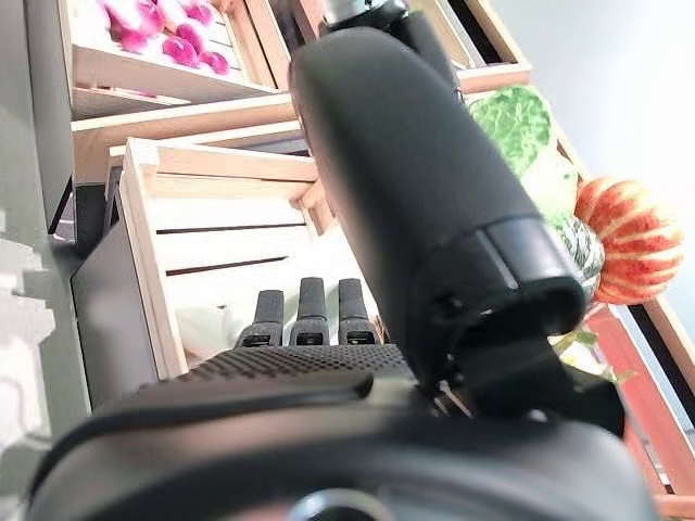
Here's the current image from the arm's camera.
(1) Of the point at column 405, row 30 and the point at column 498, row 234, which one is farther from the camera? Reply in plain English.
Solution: Checking the point at column 498, row 234 against the point at column 405, row 30, the farther from the camera turns out to be the point at column 405, row 30.
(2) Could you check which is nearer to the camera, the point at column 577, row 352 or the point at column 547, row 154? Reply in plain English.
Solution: Of the point at column 577, row 352 and the point at column 547, row 154, the one in front from the camera's view is the point at column 547, row 154.
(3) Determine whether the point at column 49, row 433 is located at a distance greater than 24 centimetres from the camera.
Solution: Yes
